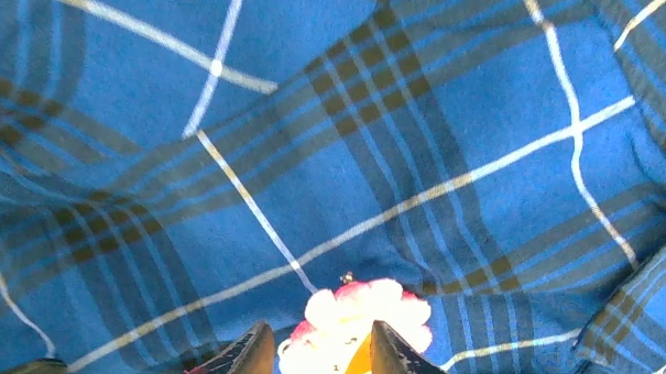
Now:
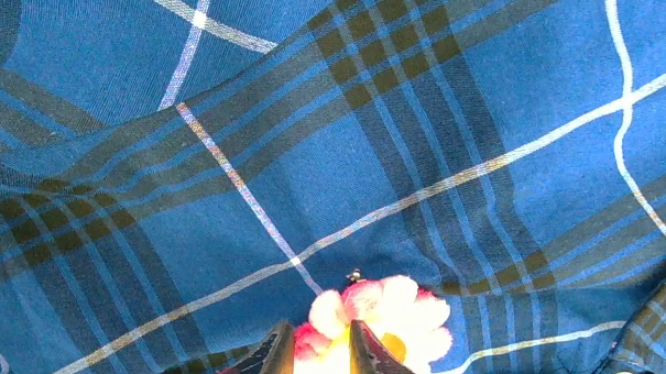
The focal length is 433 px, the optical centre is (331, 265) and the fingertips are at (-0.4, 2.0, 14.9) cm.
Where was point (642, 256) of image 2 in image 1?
[599, 264]
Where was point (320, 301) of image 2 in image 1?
[315, 299]
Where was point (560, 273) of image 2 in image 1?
[524, 277]
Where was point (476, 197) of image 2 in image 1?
[446, 209]
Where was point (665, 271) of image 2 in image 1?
[621, 277]
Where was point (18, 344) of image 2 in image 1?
[63, 329]
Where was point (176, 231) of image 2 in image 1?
[195, 237]
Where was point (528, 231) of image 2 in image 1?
[495, 240]
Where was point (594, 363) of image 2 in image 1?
[572, 367]
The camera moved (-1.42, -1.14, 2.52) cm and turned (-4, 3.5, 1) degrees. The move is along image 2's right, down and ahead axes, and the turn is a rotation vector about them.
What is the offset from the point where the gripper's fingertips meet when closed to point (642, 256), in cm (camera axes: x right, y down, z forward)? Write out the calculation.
Same point in image 1: (599, 264)
Lens distortion: small
With the camera's turn undone = (599, 264) rotated by (4, -3.5, -1) degrees = (564, 230)
Disparity in x = 564 - 642 = -78 px
Pixels from centre = 564 - 331 = 233 px
Depth = (focal length * move right - pixels from centre * move ahead) / disparity = (433 * (-1.42) - 233 * 2.52) / (-78) = (-614.86 - 587.16) / (-78) = -1202.02 / (-78) = 15.4 cm
Right of the camera = (x - centre x) * depth / focal length = (642 - 331) * 15.4 / 433 = 11.1 cm
Down from the camera = (y - centre y) * depth / focal length = (256 - 265) * 15.4 / 433 = -0.3 cm
Offset = (right, down, depth) - fingertips = (11.1, -0.3, 15.4) - (-0.4, 2.0, 14.9) = (11.5, -2.3, 0.5) cm
Between the fingers? no
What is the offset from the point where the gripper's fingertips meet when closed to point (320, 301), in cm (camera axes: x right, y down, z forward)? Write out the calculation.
Same point in image 1: (315, 299)
Lens distortion: small
With the camera's turn undone = (315, 299) rotated by (4, -3.5, -1) degrees = (289, 269)
Disparity in y = 269 - 301 = -32 px
Pixels from centre = 269 - 265 = 4 px
Depth = (focal length * move down - pixels from centre * move ahead) / disparity = (433 * (-1.14) - 4 * 2.52) / (-32) = (-493.62 - 10.08) / (-32) = -503.7 / (-32) = 15.7 cm
Right of the camera = (x - centre x) * depth / focal length = (320 - 331) * 15.7 / 433 = -0.4 cm
Down from the camera = (y - centre y) * depth / focal length = (301 - 265) * 15.7 / 433 = 1.3 cm
Offset = (right, down, depth) - fingertips = (-0.4, 1.3, 15.7) - (-0.4, 2.0, 14.9) = (0.0, -0.7, 0.8) cm
Between the fingers? maybe
